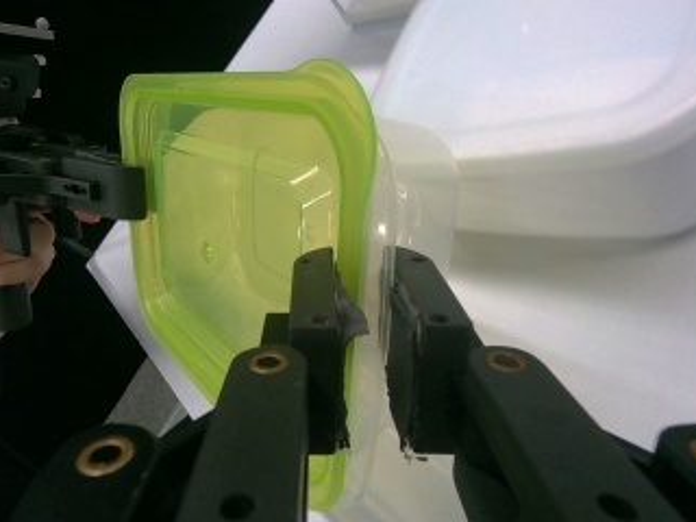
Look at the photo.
the spot at pixel column 212, row 175 distance from lens: 6.8 in.
the spot at pixel column 668, row 320 distance from lens: 6.3 in.
the spot at pixel column 590, row 242 distance from lens: 7.4 in.
